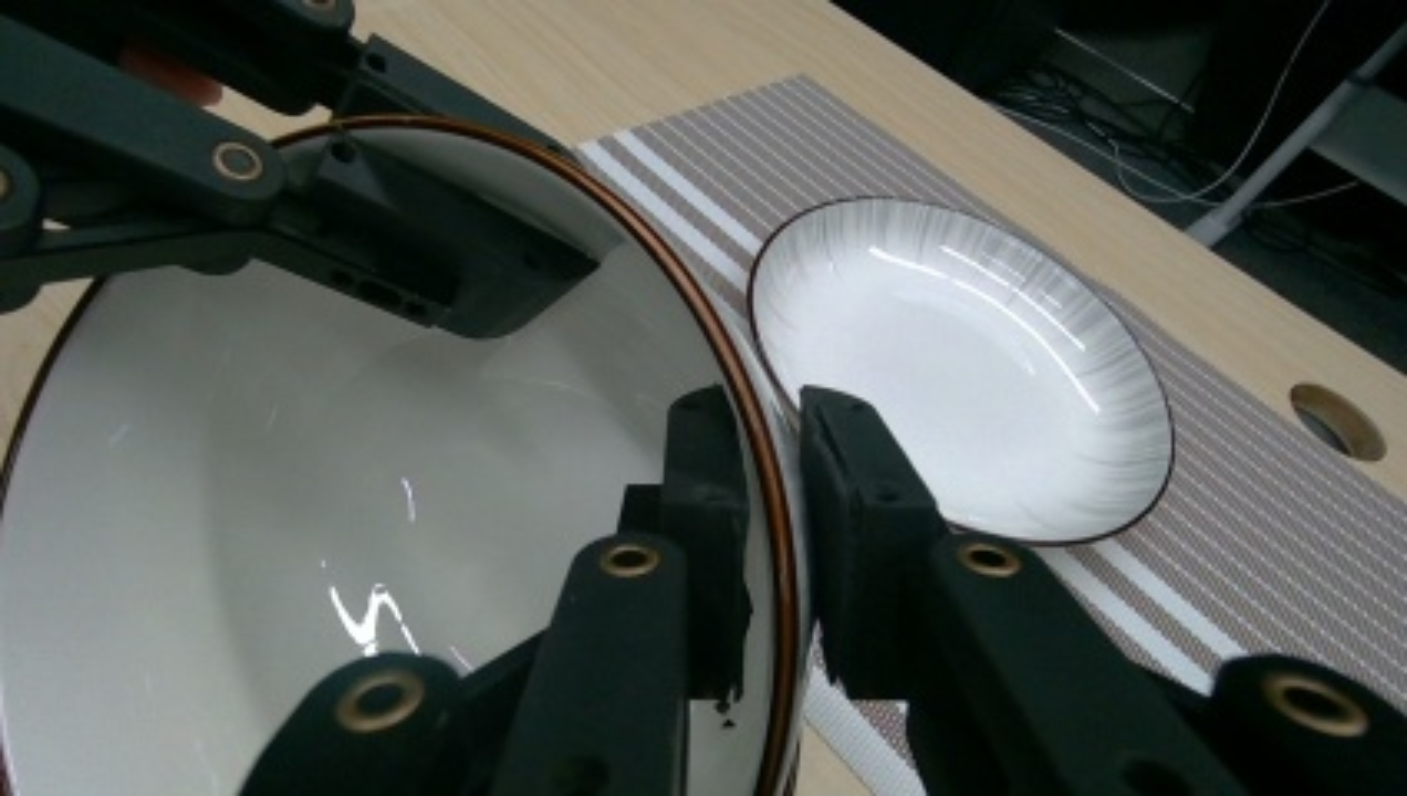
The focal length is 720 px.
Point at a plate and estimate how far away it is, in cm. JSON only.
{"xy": [917, 313], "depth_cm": 33.7}
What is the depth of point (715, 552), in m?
0.07
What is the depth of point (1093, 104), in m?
2.00
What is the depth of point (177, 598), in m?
0.12
